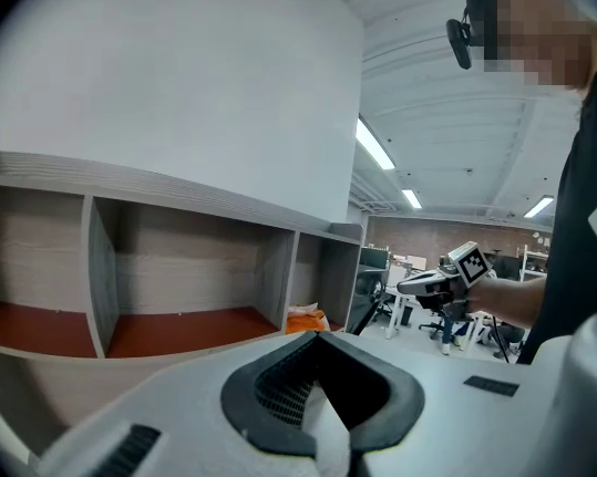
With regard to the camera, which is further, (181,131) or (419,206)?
(419,206)

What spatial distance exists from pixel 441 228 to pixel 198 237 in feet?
17.322

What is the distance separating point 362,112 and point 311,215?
6.935 ft

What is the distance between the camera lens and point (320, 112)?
1.607ft

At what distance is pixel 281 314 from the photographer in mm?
316

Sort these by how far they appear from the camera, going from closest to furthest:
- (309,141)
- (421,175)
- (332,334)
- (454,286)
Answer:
1. (332,334)
2. (454,286)
3. (309,141)
4. (421,175)

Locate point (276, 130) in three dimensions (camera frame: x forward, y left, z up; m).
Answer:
(0.397, 0.061, 0.282)

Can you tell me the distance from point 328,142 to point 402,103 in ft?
6.018

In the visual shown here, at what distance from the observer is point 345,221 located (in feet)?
2.084

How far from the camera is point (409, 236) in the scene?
4191 mm

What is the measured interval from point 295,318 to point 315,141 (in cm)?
52.5

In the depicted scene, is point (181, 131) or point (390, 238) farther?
point (390, 238)

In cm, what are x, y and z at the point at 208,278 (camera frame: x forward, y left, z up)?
(33.8, 19.6, -8.4)

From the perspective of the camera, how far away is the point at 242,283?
1.281 ft

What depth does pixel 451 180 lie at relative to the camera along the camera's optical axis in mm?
2493

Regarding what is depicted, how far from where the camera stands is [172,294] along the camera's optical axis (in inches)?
11.37

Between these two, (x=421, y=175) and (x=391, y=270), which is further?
(x=421, y=175)

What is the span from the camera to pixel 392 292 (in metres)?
2.098

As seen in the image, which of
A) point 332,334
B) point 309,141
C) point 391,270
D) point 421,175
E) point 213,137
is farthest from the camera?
point 421,175

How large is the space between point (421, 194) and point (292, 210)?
4488mm

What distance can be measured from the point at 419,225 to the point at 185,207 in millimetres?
5254

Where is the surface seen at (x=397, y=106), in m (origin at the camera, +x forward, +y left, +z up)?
(1.472, -1.098, 1.561)

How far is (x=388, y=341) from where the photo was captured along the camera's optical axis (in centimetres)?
201.9
